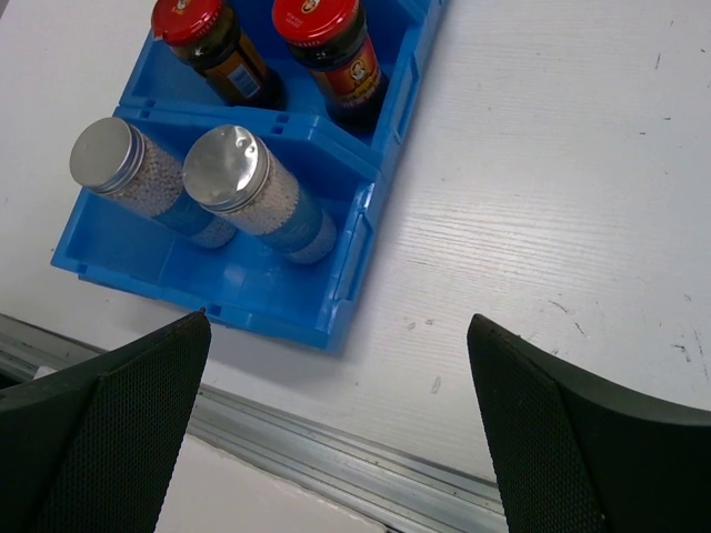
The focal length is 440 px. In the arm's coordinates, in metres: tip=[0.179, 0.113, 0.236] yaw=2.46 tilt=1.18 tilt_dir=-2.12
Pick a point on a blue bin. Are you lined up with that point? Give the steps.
Blue bin: at (250, 289)
Spot straight below the gripper: (432, 366)
Gap right in the image ≈ -0.173 m
Gap up in the image ≈ 0.076 m
Image right, in the arm's axes = (cos(yaw), sin(yaw)) = (cos(2.46), sin(2.46)) = (-0.777, 0.630)
Image up, in the arm's axes = (-sin(yaw), cos(yaw)) = (-0.630, -0.777)
Move = gap right · image right + gap up · image up = -0.173 · (-0.777, 0.630) + 0.076 · (-0.630, -0.777) = (0.087, -0.168) m
Target = tip + move = (0.179, 0.113) + (0.087, -0.168) = (0.266, -0.055) m
Distance to move = √(0.087² + (-0.168)²) = 0.189 m
Lined up (within 0.02 m)? 0.189 ≥ 0.02, so no
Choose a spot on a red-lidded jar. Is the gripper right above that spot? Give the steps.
Red-lidded jar: at (324, 32)
Spot straight below the gripper: (432, 366)
Gap right in the image ≈ -0.047 m
Gap up in the image ≈ 0.222 m
Image right, in the arm's axes = (cos(yaw), sin(yaw)) = (cos(2.46), sin(2.46)) = (-0.777, 0.630)
Image up, in the arm's axes = (-sin(yaw), cos(yaw)) = (-0.630, -0.777)
Move = gap right · image right + gap up · image up = -0.047 · (-0.777, 0.630) + 0.222 · (-0.630, -0.777) = (-0.103, -0.202) m
Target = tip + move = (0.179, 0.113) + (-0.103, -0.202) = (0.076, -0.089) m
Distance to move = √((-0.103)² + (-0.202)²) = 0.227 m
Lined up (within 0.02 m)? 0.227 ≥ 0.02, so no
